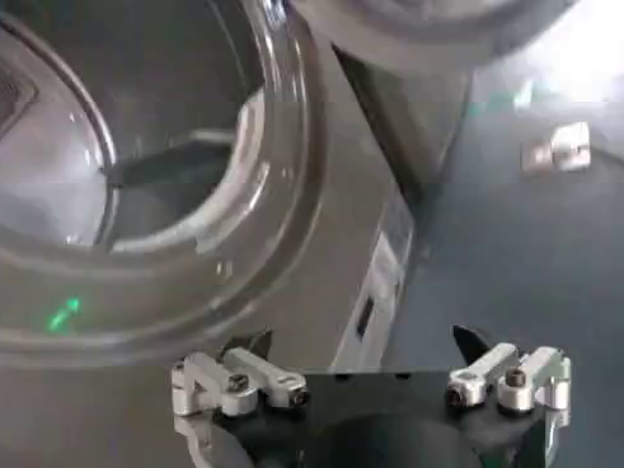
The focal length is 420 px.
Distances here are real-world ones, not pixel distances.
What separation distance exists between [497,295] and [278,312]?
12.77 inches

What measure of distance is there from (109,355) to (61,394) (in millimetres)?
40

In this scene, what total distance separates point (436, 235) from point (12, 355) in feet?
1.94

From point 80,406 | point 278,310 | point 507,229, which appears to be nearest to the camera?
point 80,406

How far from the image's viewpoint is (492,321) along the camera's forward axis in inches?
22.21

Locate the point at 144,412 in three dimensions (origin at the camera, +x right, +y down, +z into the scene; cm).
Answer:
(-14.1, 15.1, 36.3)

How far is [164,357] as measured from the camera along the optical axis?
378mm

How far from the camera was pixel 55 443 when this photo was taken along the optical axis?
32.1cm

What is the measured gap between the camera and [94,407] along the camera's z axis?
1.115 ft

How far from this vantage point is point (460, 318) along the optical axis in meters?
0.59

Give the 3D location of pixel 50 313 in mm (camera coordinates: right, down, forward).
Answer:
(-191, 58, 322)

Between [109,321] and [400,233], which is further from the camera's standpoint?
[400,233]

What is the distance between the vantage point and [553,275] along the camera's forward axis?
559 millimetres

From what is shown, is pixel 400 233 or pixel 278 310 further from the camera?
pixel 400 233

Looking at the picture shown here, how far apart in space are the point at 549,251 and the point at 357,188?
0.30 m

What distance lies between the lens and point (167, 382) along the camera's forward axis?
377 millimetres

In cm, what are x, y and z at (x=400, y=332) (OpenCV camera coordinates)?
(13.5, 14.9, 62.4)

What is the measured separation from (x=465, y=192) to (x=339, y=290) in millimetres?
351

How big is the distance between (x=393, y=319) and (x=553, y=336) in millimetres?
220

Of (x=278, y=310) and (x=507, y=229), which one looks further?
(x=507, y=229)

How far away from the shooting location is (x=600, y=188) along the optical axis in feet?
1.97

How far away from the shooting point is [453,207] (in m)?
0.74

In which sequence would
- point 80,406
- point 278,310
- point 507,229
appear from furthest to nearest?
point 507,229
point 278,310
point 80,406
